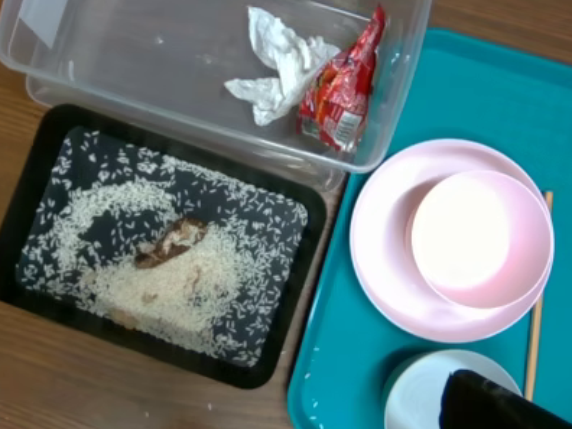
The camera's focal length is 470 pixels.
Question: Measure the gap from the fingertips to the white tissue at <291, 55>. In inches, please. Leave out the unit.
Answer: 15.4

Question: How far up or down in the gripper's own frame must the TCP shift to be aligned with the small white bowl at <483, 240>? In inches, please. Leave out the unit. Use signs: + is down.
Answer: 4.9

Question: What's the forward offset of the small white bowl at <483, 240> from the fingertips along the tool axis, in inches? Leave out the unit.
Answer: 11.6

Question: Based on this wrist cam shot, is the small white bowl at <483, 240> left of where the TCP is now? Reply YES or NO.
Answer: NO.

